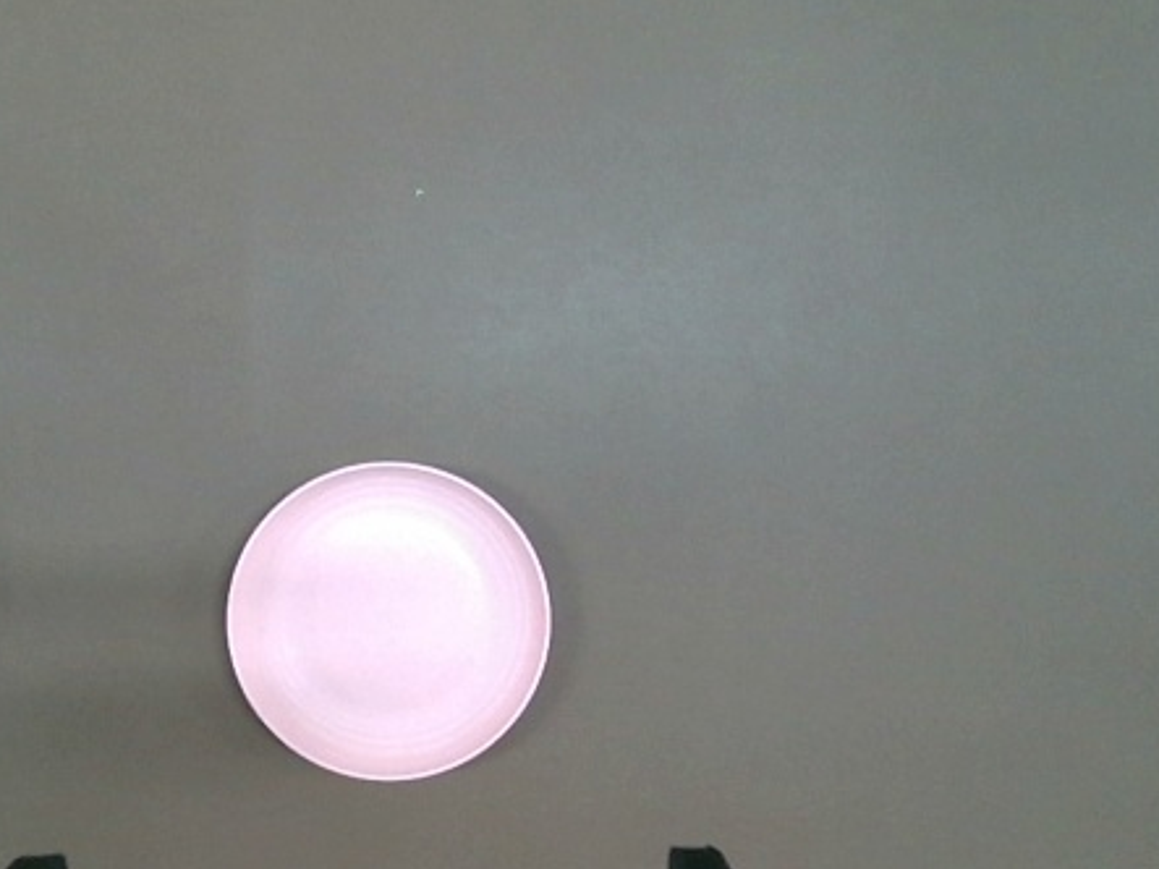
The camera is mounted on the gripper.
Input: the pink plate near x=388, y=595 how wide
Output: I'd estimate 19.8 centimeters.
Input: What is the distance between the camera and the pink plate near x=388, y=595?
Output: Roughly 63.3 centimeters from the viewpoint.
